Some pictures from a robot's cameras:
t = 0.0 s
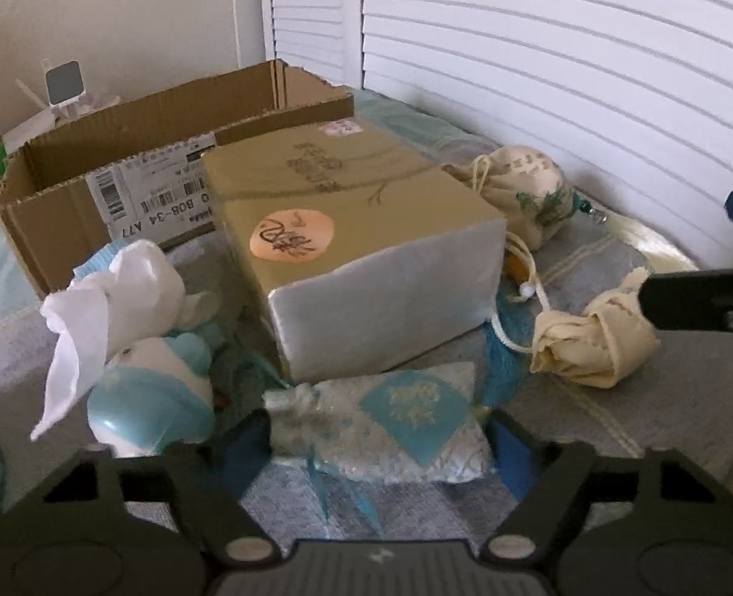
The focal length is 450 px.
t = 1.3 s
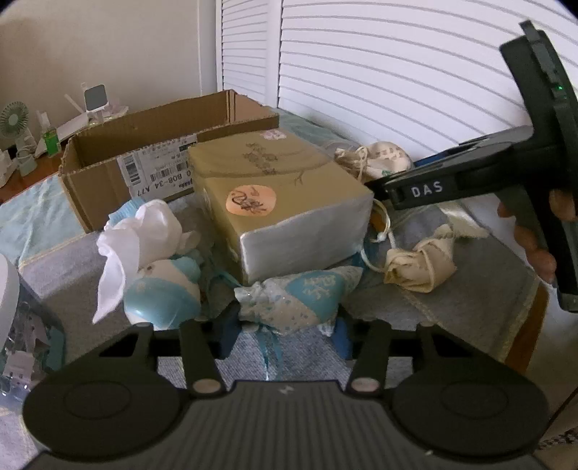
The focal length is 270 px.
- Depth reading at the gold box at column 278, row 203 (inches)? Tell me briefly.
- That's 6.0 inches.
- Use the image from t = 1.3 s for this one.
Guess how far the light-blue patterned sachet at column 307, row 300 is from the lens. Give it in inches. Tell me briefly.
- I'd estimate 4.9 inches.
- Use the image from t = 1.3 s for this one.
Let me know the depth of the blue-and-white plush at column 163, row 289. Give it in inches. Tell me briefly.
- Depth: 5.1 inches.
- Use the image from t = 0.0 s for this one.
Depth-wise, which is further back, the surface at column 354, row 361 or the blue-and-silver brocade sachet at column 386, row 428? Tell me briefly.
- The surface at column 354, row 361 sits farther back.
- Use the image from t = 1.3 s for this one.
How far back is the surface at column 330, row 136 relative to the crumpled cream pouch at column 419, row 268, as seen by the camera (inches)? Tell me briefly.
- That's about 7.8 inches.
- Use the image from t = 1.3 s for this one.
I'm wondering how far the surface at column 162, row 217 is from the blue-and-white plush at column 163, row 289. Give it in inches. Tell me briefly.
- I'd say 1.9 inches.
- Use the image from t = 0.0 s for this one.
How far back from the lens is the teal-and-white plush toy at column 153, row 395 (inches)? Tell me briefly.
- That's 5.0 inches.
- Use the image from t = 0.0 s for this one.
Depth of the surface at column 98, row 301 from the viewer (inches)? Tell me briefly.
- It's 5.0 inches away.
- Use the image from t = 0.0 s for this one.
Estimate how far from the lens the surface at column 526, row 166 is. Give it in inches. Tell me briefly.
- It's 9.2 inches away.
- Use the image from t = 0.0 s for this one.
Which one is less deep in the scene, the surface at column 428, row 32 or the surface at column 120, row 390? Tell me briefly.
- Looks like the surface at column 120, row 390.
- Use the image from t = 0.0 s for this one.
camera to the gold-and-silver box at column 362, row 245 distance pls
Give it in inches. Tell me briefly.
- Close to 5.8 inches.
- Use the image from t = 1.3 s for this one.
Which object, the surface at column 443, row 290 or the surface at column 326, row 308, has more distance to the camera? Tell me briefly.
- I think the surface at column 443, row 290.
